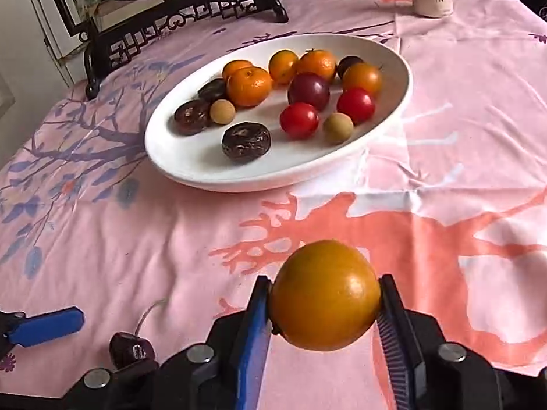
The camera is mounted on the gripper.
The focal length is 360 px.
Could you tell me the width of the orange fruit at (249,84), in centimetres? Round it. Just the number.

5

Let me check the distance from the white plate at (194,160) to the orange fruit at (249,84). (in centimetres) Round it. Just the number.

9

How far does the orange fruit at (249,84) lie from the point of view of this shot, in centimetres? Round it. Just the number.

33

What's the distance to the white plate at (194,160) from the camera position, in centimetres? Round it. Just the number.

30

